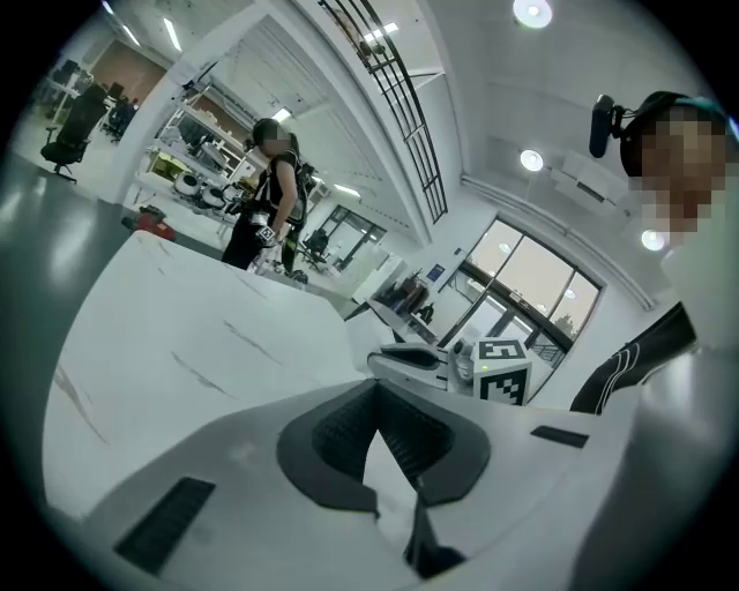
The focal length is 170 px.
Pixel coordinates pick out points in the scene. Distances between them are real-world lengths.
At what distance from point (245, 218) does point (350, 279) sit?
3.974m

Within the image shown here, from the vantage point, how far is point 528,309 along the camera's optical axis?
3.287 metres

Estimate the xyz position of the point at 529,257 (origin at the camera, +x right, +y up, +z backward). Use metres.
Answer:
(3.927, 0.935, -3.494)

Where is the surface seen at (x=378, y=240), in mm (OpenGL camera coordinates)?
(149, 1674, -5231)

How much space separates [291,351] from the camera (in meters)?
0.363

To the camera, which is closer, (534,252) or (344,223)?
(534,252)

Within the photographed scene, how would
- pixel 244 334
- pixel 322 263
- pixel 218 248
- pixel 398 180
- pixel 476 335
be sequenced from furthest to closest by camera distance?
pixel 322 263, pixel 476 335, pixel 398 180, pixel 218 248, pixel 244 334

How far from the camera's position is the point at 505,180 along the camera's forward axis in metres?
3.552

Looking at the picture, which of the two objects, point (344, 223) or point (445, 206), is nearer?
point (445, 206)

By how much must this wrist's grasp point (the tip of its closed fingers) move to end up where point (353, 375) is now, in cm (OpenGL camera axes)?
(-6.1, -16.8, -34.3)

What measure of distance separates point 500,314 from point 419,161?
379.5 centimetres

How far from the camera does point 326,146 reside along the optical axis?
3073 mm

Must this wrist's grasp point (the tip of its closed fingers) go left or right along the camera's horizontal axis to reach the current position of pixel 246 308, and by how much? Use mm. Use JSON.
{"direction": "left", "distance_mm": 311}

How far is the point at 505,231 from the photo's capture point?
12.764 feet

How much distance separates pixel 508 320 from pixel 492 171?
13.367 ft

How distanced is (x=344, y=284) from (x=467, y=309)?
3.295 metres

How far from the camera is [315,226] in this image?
5.594 m

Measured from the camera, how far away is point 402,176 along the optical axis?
2671 mm

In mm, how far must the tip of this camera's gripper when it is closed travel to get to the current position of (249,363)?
291

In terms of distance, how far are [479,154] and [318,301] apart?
18.078 feet

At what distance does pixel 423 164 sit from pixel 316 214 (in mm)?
3954

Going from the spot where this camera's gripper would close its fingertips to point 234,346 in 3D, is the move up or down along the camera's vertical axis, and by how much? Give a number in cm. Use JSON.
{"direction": "down", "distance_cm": 4.3}

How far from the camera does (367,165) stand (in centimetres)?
296.8

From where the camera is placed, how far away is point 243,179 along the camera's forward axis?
1.483 meters

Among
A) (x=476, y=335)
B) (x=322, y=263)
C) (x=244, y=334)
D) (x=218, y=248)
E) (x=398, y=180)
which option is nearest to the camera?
(x=244, y=334)

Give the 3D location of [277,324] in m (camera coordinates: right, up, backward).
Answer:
(-0.239, -0.075, -0.403)

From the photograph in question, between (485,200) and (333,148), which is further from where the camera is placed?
(485,200)
